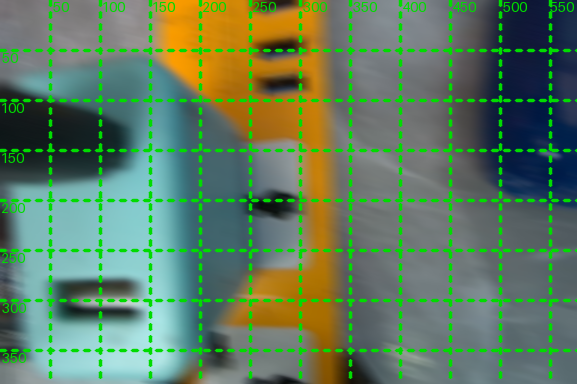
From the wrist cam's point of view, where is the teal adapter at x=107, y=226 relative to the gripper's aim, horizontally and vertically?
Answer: Left by 2.0 cm / up by 7.1 cm.
